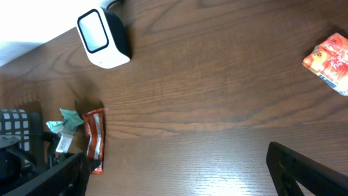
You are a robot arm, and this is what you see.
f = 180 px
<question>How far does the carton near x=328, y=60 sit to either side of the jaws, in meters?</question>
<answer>right: 0.214</answer>
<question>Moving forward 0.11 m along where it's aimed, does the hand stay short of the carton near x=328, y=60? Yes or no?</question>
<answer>Yes</answer>
